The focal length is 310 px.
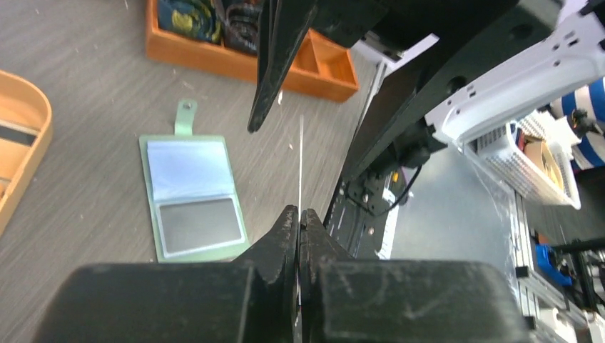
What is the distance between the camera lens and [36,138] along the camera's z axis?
292 millimetres

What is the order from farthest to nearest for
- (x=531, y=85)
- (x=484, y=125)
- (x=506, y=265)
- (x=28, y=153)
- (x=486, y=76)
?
(x=506, y=265) > (x=484, y=125) > (x=486, y=76) > (x=531, y=85) > (x=28, y=153)

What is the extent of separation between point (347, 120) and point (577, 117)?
1.12 m

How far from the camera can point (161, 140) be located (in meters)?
0.37

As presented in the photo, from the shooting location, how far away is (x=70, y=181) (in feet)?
0.99

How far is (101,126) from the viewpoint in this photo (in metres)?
0.34

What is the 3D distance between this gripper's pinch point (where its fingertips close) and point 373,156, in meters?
0.06

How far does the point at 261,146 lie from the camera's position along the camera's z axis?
0.45m

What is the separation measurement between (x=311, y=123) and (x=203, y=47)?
20.6cm

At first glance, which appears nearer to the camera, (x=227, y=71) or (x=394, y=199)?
(x=227, y=71)

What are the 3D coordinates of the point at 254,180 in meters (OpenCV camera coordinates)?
(-0.065, 0.009, 0.420)

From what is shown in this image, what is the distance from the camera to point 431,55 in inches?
6.12

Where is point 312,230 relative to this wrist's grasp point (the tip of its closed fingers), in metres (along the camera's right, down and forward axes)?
(0.006, 0.002, -0.044)

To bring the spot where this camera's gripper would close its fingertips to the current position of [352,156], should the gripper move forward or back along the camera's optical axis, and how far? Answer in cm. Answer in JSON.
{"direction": "forward", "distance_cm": 4.2}

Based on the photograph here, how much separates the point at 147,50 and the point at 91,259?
0.857ft

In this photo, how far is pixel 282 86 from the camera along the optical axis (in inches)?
20.09

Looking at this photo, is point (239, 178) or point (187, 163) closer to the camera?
point (187, 163)

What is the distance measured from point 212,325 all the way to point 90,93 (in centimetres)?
40.4

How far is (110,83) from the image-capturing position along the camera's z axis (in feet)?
1.19

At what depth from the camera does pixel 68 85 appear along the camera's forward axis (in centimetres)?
33.5

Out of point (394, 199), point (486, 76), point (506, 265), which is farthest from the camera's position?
point (506, 265)

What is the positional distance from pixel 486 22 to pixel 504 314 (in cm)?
13.7

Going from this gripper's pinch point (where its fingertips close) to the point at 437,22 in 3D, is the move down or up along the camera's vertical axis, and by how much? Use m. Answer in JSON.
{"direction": "up", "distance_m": 0.093}

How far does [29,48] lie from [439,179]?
709 millimetres

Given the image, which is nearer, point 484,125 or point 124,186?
point 124,186

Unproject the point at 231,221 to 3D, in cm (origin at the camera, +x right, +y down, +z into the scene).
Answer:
(-8.5, 5.8, 37.1)

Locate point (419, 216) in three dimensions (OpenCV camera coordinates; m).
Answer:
(0.223, 0.083, 0.588)
